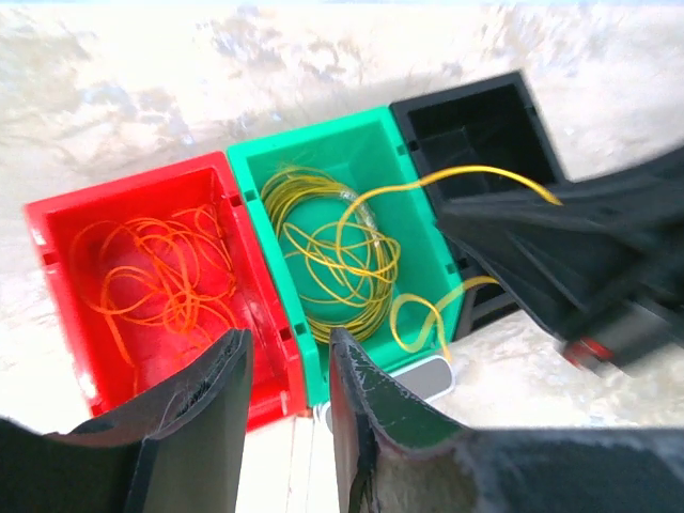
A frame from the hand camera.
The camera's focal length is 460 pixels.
**Could you check which is nearer to the camera, pixel (498, 408) or pixel (24, 289)?**
pixel (24, 289)

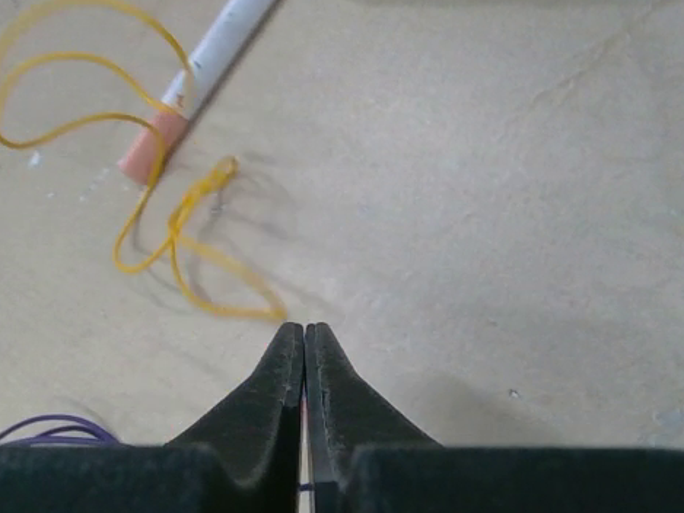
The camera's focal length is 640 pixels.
**Could you check which is nearer to the camera, pixel (18, 300) or pixel (172, 335)?**
pixel (172, 335)

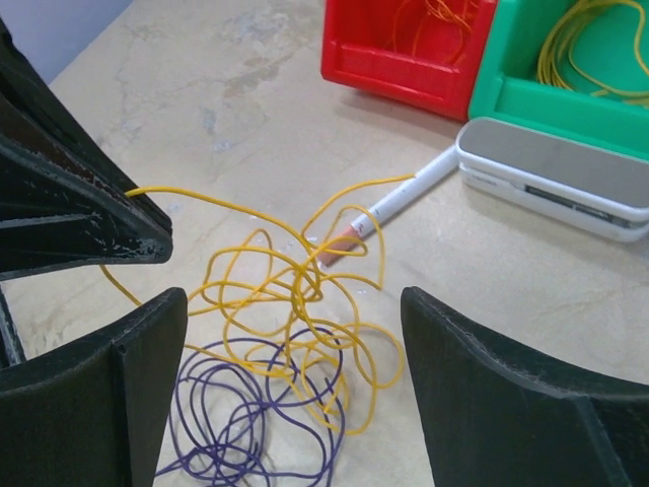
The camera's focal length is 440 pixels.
**Could you check which is nearer to the camera, pixel (151, 155) or pixel (465, 287)?**
pixel (465, 287)

